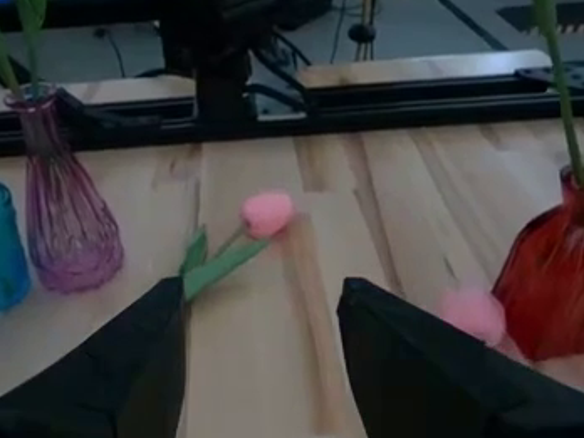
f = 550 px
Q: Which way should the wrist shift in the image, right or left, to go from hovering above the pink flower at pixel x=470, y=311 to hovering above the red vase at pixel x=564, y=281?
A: right
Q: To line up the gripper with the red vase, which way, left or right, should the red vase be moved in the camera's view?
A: left
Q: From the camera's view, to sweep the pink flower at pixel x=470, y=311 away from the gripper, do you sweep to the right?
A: yes
